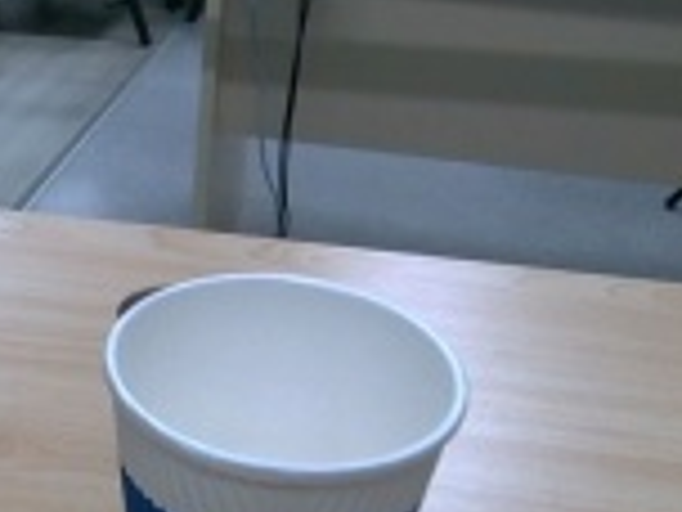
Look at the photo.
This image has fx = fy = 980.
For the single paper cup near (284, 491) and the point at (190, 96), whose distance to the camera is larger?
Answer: I think the point at (190, 96).
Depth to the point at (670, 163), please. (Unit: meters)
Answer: Looks like 1.59 meters.
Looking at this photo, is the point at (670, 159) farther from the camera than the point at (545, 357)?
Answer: Yes
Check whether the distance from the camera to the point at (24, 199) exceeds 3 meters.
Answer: No
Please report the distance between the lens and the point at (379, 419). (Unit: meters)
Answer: It's about 0.25 meters away.
